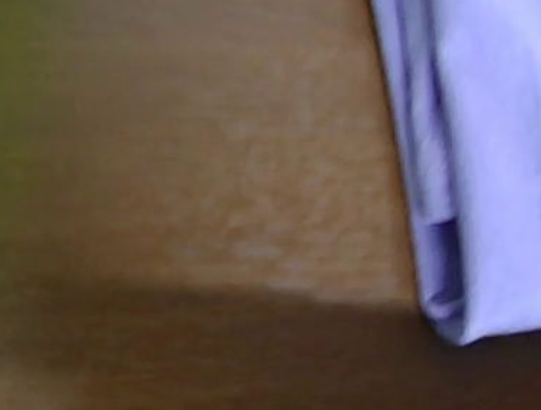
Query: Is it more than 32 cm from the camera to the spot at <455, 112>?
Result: Nope
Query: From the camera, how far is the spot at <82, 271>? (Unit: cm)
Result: ~14.0 cm
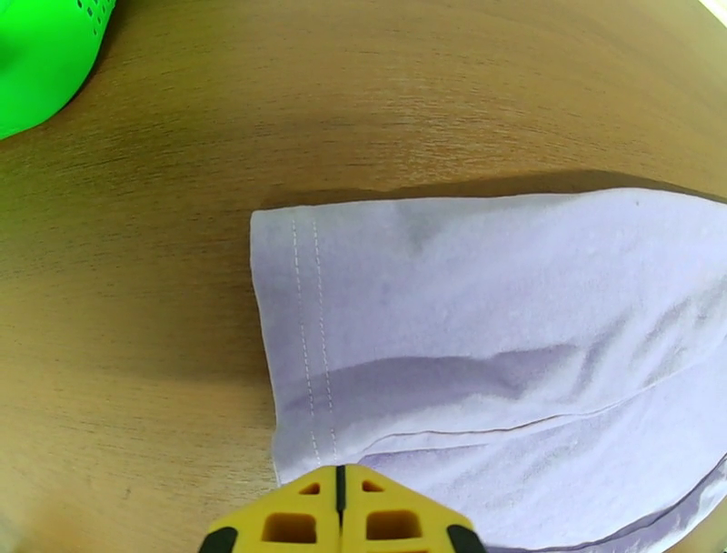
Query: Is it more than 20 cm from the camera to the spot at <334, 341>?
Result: Nope
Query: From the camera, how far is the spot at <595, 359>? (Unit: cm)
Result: ~14.1 cm
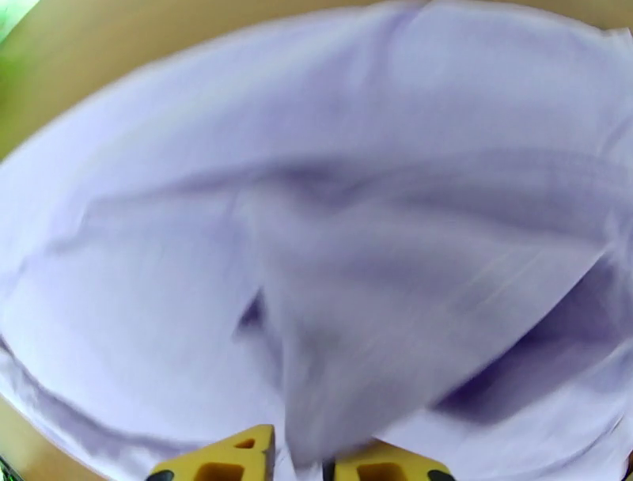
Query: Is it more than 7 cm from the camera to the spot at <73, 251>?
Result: Yep
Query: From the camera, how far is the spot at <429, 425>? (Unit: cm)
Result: ~12.0 cm
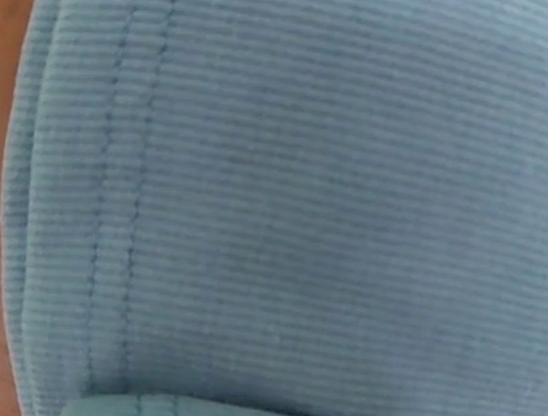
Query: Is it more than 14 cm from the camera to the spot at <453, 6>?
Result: Nope
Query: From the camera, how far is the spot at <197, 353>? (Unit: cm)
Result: ~8.1 cm
